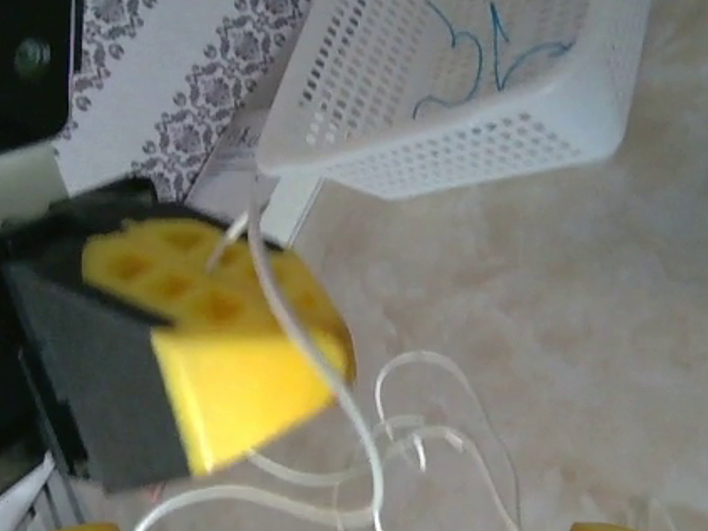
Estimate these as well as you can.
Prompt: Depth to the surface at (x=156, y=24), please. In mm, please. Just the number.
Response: 667

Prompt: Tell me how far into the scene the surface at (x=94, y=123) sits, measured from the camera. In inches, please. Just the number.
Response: 25.9

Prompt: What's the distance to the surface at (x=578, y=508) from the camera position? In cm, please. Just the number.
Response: 30.7

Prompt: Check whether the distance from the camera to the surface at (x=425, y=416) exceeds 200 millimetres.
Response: yes

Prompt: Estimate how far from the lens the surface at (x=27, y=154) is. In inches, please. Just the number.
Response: 6.8

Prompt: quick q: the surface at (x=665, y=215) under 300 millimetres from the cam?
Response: no

